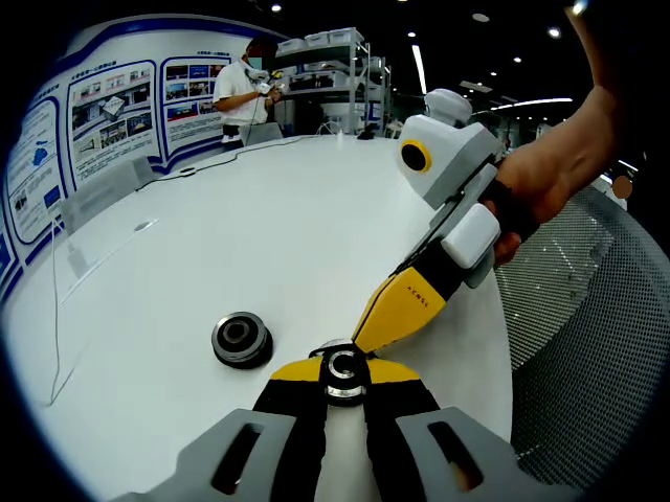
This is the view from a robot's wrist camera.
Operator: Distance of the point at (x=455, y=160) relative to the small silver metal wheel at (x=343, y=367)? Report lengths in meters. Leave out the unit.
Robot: 0.149
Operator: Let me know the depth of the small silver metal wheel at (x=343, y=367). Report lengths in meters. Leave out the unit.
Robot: 0.120
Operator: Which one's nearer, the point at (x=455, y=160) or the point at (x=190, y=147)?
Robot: point at (x=455, y=160)
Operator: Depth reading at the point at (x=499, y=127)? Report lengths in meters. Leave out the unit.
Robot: 4.331
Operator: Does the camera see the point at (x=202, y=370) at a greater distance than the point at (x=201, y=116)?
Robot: No
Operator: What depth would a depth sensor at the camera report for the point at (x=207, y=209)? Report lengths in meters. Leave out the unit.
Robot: 0.361
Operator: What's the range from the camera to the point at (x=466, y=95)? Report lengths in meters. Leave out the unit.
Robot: 4.249
